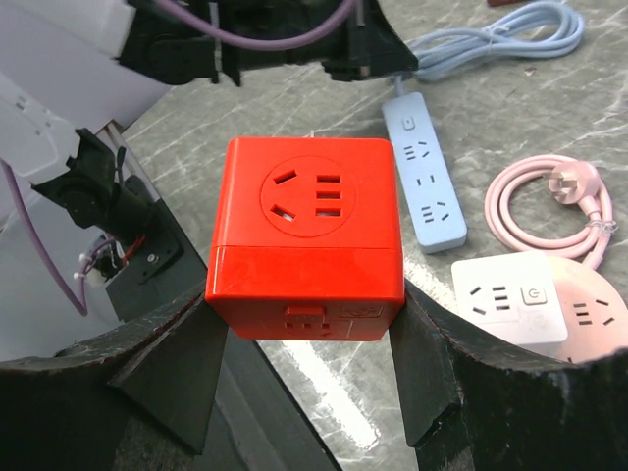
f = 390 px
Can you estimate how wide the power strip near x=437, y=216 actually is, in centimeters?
Close to 4.4 cm.
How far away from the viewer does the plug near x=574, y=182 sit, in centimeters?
The camera is 31.6 cm from the plug near x=574, y=182.
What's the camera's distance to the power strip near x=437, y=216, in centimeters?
35.2 cm.
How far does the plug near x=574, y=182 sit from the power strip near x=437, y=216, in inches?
My estimate is 4.4 in.
